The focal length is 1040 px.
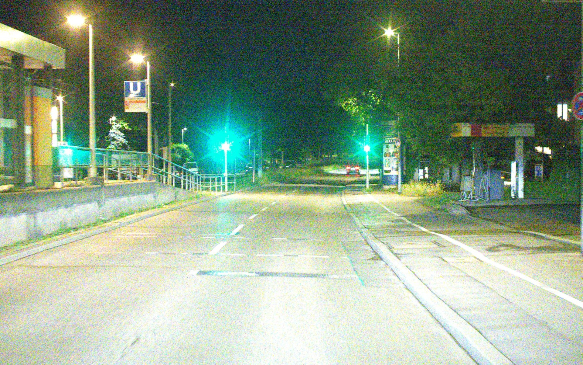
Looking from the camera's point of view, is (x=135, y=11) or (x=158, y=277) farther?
(x=135, y=11)

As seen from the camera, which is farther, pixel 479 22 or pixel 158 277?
pixel 479 22

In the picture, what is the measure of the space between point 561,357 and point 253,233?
1624cm

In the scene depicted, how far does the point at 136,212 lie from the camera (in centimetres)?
2913

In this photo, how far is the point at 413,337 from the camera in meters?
9.76

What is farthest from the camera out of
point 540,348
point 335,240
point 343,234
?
point 343,234

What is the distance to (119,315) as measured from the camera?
10714 millimetres

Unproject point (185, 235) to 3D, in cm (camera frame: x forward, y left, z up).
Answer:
(2260, 225, -122)

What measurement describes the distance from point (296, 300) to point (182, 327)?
2.48 metres

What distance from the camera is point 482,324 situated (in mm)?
9678

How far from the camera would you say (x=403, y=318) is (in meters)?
10.9

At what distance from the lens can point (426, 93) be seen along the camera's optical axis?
3481 cm

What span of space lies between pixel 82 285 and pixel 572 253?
7.72 m

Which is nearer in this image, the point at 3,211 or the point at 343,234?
the point at 3,211

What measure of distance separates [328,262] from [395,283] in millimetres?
2875

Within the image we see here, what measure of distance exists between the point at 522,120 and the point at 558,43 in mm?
2765

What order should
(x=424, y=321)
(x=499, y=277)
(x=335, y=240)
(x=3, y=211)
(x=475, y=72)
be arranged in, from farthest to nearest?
(x=475, y=72) > (x=335, y=240) > (x=3, y=211) > (x=499, y=277) > (x=424, y=321)

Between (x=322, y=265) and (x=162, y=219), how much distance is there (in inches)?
520

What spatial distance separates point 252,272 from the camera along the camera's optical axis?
14997 millimetres

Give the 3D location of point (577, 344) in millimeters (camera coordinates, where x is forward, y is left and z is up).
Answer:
(8412, -2324, -1331)

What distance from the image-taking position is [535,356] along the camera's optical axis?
796 centimetres

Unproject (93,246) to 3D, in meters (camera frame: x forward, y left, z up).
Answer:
(19.24, 3.62, -1.24)

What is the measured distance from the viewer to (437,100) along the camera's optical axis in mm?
35193
